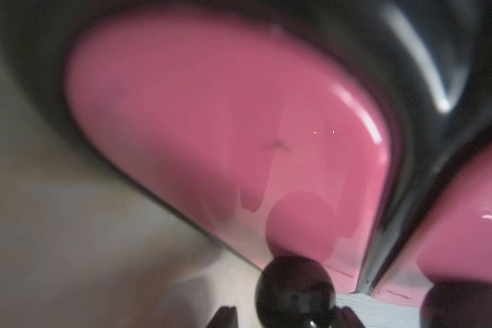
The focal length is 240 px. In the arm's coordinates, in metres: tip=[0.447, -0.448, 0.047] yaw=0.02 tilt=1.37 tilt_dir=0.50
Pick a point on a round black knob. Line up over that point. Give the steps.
Round black knob: at (295, 306)
Spot straight below the gripper: (275, 308)
Error right in the image ≈ -0.014 m (measured in the arm's xy plane; from this camera angle, the point appears right of the landing spot)
Error up in the image ≈ 0.009 m
Image right, in the arm's axes = (cos(yaw), sin(yaw)) = (cos(0.02), sin(0.02)) = (1.000, 0.020)
Image up, in the arm's axes = (-sin(yaw), cos(yaw)) = (-0.020, 1.000)
Move = error right × image right + error up × image up = -0.014 × (1.000, 0.020) + 0.009 × (-0.020, 1.000) = (-0.014, 0.009) m
Target = tip + move = (0.447, -0.448) + (-0.014, 0.009) = (0.433, -0.439) m
Distance to move = √((-0.014)² + 0.009²) = 0.017 m
Lined up already (within 0.02 m)? 0.017 < 0.02, so yes
